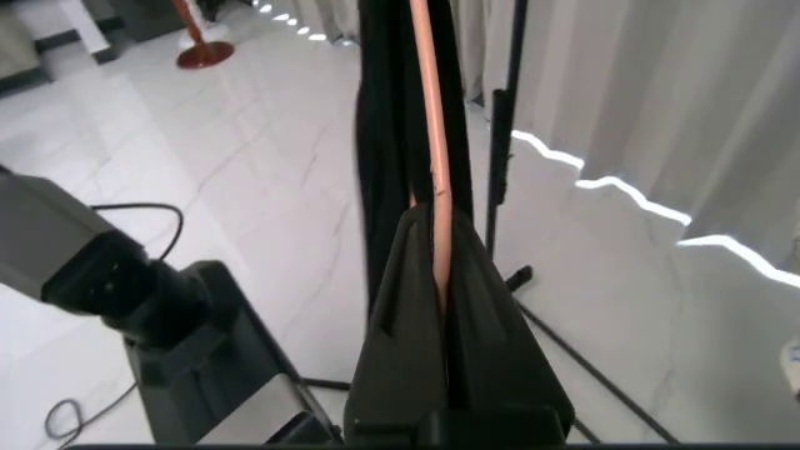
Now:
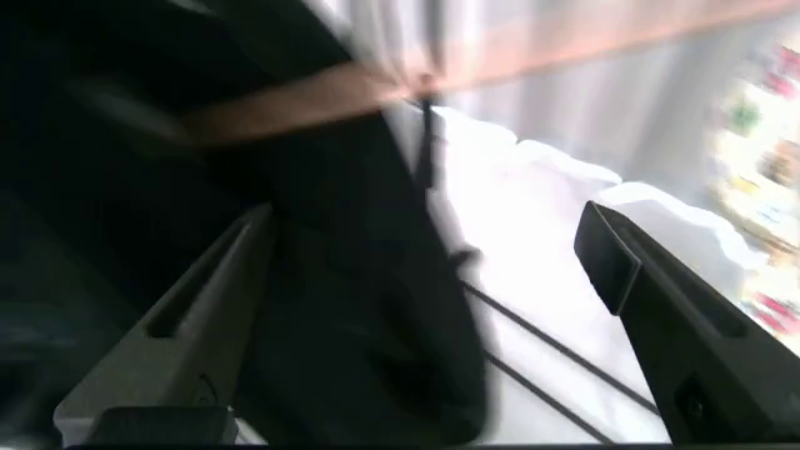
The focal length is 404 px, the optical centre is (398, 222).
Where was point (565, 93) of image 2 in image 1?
[651, 130]
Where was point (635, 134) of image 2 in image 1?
[722, 181]
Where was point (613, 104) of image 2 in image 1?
[701, 148]
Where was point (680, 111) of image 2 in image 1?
[777, 164]
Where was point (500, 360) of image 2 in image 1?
hidden
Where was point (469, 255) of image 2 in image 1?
[523, 277]
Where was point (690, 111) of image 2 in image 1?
[789, 165]
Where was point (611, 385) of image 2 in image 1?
[654, 432]
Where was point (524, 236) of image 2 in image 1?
[585, 267]
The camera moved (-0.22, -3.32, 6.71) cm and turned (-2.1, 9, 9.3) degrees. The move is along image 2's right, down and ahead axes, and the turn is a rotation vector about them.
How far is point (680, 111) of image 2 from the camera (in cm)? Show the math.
In image 1: (777, 164)
Lens distortion: too large to triangulate
Estimated depth ≈ 118.2 cm
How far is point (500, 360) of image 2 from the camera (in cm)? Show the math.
In image 1: hidden, so can't triangulate
Estimated depth ≈ 110.3 cm
